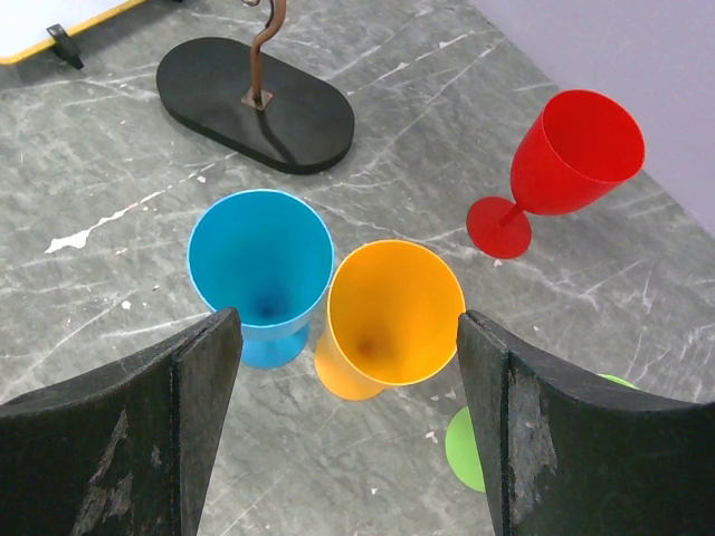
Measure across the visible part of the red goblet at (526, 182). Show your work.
Actual size ≈ 18.1 cm
Edge pixels: (467, 225), (627, 112)
Size in pixels = √((627 - 467)² + (225 - 112)²) = 196 px
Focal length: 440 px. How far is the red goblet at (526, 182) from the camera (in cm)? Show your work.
Depth = focal length × actual size / size in pixels = 440 × 18.1 / 196 = 40.6 cm
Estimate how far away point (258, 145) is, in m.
0.447
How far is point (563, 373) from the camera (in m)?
0.090
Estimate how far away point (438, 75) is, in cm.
54.8
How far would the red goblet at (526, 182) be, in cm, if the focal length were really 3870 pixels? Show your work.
Depth = focal length × actual size / size in pixels = 3870 × 18.1 / 196 = 357.4 cm
